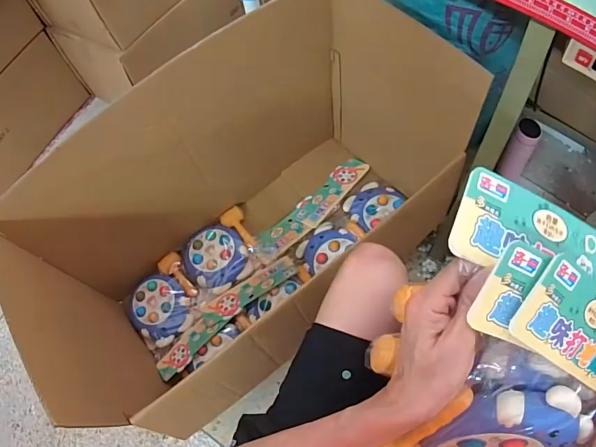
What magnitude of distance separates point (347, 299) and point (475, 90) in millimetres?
377

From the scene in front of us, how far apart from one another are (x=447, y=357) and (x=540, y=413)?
125mm

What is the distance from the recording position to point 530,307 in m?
0.26

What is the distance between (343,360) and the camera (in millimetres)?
489

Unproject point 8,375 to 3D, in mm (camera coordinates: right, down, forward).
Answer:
(-853, 440, 1003)

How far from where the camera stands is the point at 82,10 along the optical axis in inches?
32.96

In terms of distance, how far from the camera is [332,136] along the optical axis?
1.17m

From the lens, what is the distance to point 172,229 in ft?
3.27

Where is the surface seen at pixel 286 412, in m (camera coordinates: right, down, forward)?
(-0.014, 0.238, 0.508)

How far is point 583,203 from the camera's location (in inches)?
40.08

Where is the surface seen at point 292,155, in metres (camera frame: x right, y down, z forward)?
(-0.015, -0.178, 1.116)

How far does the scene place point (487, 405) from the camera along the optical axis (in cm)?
32.0

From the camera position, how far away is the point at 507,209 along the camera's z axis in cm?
28.4

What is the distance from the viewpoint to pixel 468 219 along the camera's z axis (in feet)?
0.93
